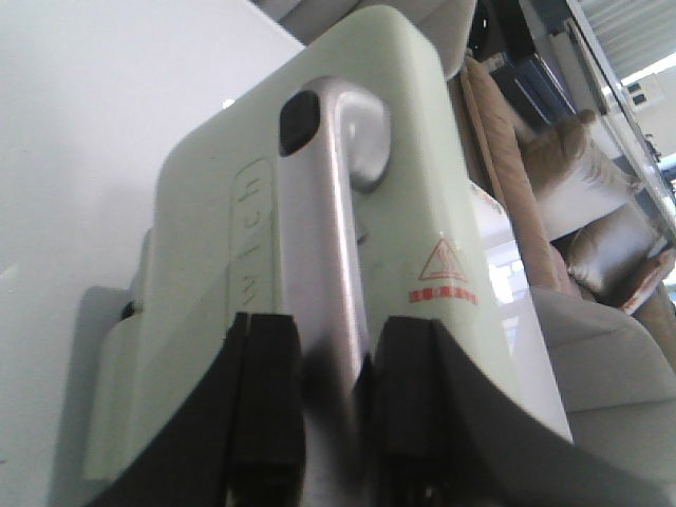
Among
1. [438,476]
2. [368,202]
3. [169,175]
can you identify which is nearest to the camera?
[438,476]

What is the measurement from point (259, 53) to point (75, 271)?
13.32 inches

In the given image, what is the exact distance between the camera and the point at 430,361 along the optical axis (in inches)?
3.95

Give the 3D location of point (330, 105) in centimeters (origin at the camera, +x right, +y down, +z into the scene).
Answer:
(-0.2, -3.2, 13.2)

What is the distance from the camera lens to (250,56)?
21.71 inches

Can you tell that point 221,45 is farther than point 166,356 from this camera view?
Yes

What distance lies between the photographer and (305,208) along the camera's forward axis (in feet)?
0.398

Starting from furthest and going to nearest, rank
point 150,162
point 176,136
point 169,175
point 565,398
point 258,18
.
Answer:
point 565,398 > point 258,18 > point 176,136 > point 150,162 > point 169,175

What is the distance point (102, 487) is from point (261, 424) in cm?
26.2

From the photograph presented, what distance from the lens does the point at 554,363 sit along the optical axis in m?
0.968

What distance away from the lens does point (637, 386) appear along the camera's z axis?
865mm

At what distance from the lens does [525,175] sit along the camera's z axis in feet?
5.241

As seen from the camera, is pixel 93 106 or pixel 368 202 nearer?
pixel 368 202

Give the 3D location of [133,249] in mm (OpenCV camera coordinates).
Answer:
(-140, 13, 355)

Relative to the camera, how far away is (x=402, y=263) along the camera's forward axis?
0.468ft

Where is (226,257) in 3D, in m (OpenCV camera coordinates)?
(-0.041, 0.010, 0.188)

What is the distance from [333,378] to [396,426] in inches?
0.79

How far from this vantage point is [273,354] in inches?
3.82

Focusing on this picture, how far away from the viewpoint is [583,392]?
35.66 inches

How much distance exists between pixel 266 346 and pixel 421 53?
12.8 cm

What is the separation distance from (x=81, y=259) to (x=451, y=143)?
0.253m

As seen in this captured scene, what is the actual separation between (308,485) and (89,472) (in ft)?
0.738
